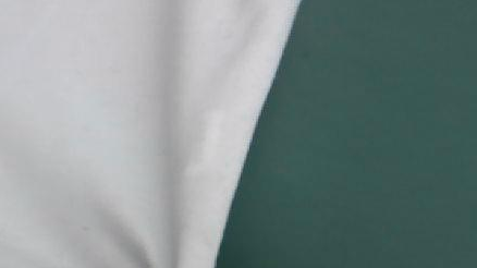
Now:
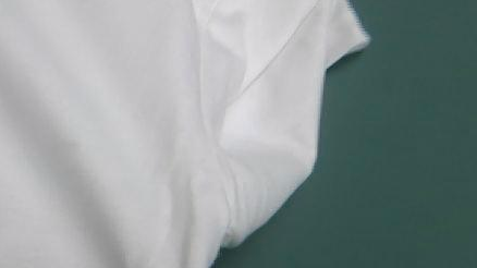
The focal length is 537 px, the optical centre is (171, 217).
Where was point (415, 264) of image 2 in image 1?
out of view
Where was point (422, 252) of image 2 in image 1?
out of view
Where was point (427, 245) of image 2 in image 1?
out of view
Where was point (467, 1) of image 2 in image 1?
out of view
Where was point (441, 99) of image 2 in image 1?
out of view
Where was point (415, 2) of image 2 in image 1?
out of view
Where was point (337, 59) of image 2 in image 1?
out of view
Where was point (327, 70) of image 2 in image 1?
out of view
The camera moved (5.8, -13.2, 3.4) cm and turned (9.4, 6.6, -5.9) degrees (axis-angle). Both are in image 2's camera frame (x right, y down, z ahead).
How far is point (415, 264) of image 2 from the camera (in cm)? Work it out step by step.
Same point in image 1: out of view, so can't triangulate
Depth ≈ 26.3 cm
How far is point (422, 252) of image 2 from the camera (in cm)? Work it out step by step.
Same point in image 1: out of view, so can't triangulate
Depth ≈ 26.5 cm
